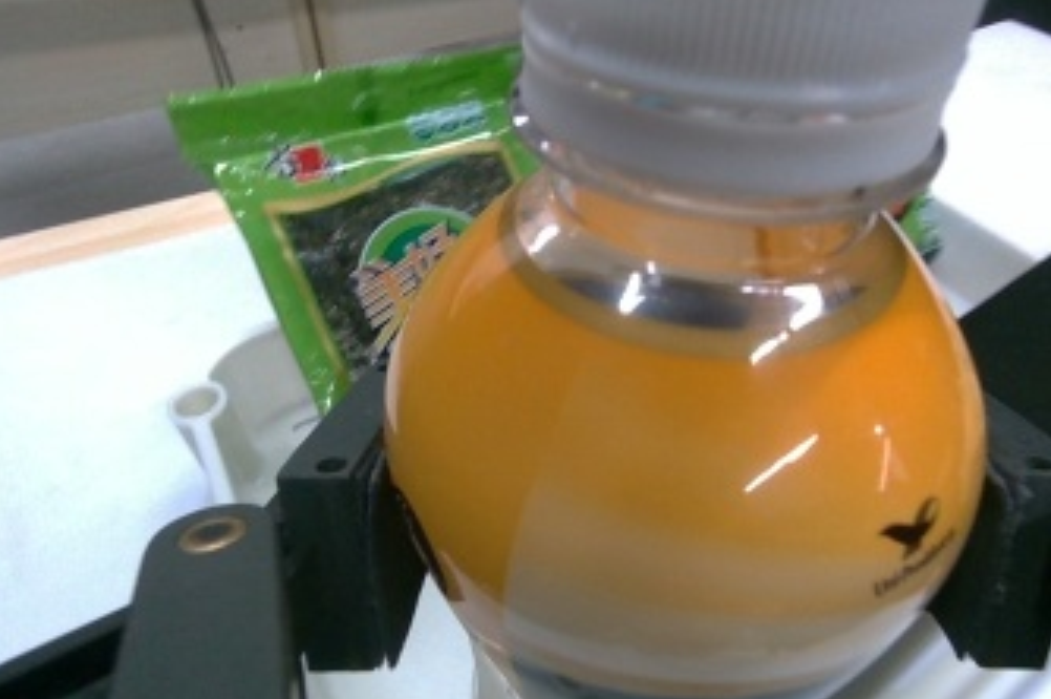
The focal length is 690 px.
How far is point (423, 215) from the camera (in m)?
0.23
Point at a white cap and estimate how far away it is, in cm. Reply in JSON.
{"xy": [741, 83], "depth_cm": 4.7}
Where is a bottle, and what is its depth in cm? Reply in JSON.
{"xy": [684, 414], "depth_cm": 5.9}
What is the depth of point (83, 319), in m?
0.27
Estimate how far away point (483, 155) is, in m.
0.24
